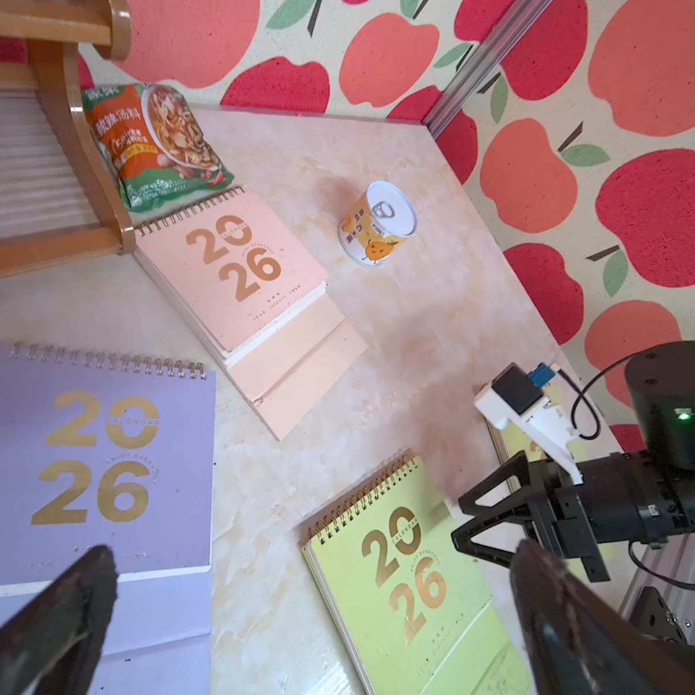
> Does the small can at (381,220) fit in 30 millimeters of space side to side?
Nope
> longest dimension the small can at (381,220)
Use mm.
95 millimeters
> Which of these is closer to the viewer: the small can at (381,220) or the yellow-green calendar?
The yellow-green calendar
